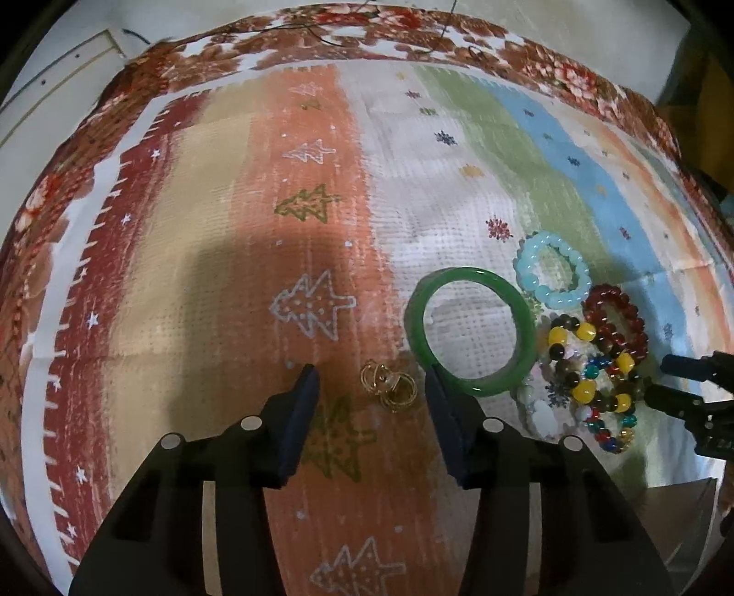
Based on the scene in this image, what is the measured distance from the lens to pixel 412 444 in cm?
11.7

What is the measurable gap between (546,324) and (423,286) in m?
0.084

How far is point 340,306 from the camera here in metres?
0.144

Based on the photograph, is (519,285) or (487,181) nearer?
(519,285)

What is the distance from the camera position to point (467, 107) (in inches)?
10.77

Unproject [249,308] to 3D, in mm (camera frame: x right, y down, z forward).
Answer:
(-64, 3, 139)

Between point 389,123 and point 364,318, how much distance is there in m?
0.200

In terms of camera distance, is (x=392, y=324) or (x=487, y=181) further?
(x=487, y=181)

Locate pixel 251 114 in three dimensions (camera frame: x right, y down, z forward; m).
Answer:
(-0.127, -0.199, 0.229)

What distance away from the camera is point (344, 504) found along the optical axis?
10.1 centimetres

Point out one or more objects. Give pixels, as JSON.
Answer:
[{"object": "green bangle", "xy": [473, 330]}, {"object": "floral cloth", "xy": [367, 32]}, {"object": "light blue bead bracelet", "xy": [552, 269]}, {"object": "dark red bead bracelet", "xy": [617, 321]}]

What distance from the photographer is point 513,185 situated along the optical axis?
0.681 feet

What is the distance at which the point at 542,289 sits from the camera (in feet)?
0.532

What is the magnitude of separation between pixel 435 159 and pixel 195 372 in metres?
0.228

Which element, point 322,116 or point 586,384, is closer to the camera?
point 586,384

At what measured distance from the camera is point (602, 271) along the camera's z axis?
0.586 feet

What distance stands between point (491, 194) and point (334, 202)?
0.401ft

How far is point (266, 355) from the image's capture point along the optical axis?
129mm
